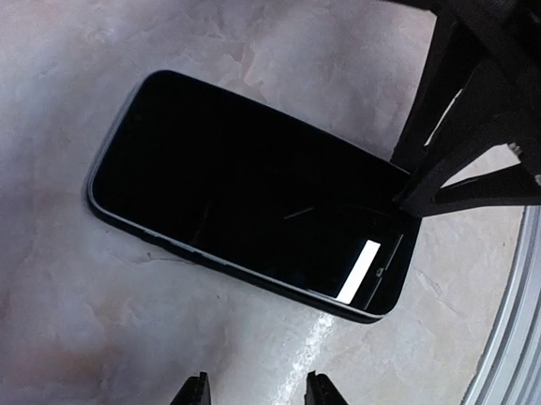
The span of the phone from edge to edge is 7.6 centimeters.
